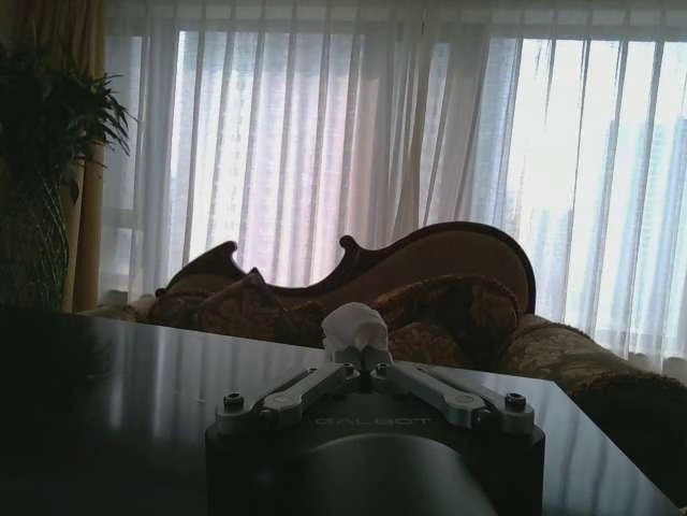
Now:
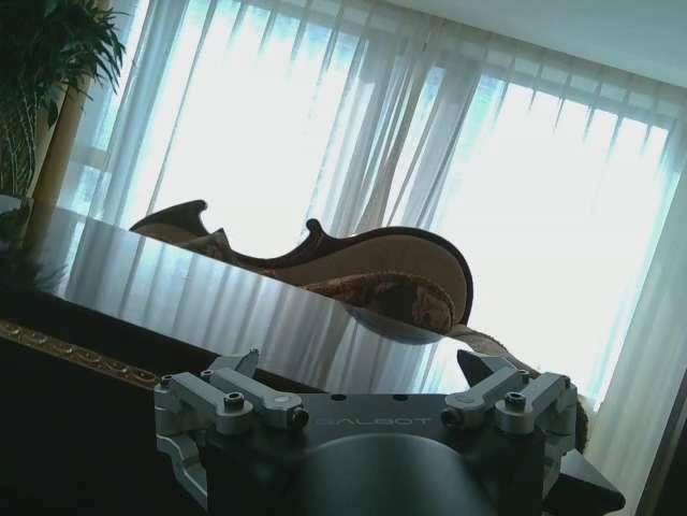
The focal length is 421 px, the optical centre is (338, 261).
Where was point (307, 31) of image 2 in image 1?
[299, 43]
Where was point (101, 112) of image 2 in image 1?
[121, 174]
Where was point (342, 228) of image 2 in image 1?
[378, 238]
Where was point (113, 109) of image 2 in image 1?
[130, 169]
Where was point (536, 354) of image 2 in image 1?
[618, 324]
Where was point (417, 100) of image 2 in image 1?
[427, 84]
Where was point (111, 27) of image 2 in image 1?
[108, 92]
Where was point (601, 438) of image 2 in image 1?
out of view
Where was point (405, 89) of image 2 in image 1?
[412, 76]
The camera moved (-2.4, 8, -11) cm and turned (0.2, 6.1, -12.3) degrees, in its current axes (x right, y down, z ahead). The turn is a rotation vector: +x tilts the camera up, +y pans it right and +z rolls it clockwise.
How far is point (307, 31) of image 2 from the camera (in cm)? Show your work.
Same point in image 1: (299, 43)
Lens distortion: small
Without the rotation = (299, 43) rotated by (-0.2, -6.1, 12.3) degrees = (302, 35)
Disparity in x = 302 - 307 = -5 px, too small to triangulate
Estimated depth: about 256.6 cm
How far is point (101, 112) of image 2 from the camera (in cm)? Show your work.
Same point in image 1: (121, 174)
Lens distortion: small
Without the rotation = (121, 174) rotated by (-0.2, -6.1, 12.3) degrees = (87, 118)
Disparity in x = 87 - 101 = -14 px
Pixels from centre = 87 - 338 = -251 px
Depth = (focal length * move right - pixels from centre * move ahead) / disparity = (421 * (-2.4) - (-251) * (-11)) / (-14) = (-1010.4 - 2761) / (-14) = -3771.4 / (-14) = 269.4 cm
